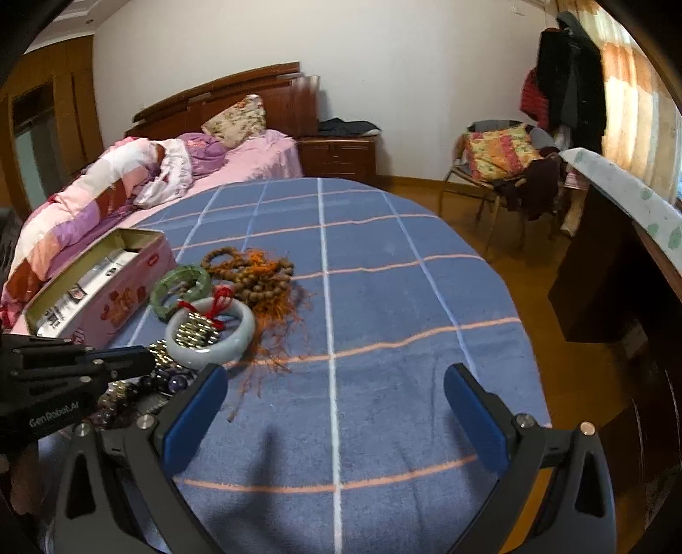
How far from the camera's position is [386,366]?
16.0 cm

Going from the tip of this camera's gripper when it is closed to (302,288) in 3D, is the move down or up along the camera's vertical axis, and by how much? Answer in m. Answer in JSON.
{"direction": "up", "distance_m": 0.039}

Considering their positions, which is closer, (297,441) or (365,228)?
(297,441)

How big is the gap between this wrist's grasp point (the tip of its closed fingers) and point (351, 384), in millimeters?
34

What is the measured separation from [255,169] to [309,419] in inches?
48.85

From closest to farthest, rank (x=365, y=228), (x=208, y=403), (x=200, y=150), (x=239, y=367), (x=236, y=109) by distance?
(x=208, y=403) < (x=239, y=367) < (x=365, y=228) < (x=200, y=150) < (x=236, y=109)

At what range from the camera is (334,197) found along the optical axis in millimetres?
358

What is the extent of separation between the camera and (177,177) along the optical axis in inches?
35.61

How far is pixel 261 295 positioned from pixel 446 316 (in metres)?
0.143

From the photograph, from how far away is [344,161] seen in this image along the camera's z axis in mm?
1577

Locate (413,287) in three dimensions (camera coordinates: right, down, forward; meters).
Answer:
(0.068, -0.003, 0.213)

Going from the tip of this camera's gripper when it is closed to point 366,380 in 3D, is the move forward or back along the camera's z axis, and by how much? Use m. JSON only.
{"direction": "forward", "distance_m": 0.025}

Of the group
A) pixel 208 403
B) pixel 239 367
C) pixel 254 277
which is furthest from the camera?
pixel 254 277

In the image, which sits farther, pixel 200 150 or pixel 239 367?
pixel 200 150

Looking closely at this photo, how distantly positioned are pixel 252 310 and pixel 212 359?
61 mm

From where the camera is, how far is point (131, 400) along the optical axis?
13.5 centimetres

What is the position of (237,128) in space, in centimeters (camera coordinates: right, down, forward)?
(-62.9, -107.7, 140.3)

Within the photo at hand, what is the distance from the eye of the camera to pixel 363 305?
0.674 ft

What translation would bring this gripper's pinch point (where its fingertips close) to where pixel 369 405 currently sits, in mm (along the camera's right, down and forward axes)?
(20, 30, 12)

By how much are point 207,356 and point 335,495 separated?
113mm

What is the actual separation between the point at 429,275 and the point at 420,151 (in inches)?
78.80

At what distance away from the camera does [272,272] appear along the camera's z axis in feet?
0.693

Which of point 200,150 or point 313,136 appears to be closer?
point 200,150

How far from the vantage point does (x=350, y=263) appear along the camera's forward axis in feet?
0.813

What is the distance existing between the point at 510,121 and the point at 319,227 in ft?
5.119

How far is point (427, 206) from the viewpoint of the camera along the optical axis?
66.06 inches

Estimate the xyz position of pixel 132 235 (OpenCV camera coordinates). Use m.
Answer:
(-0.274, -0.077, 0.276)
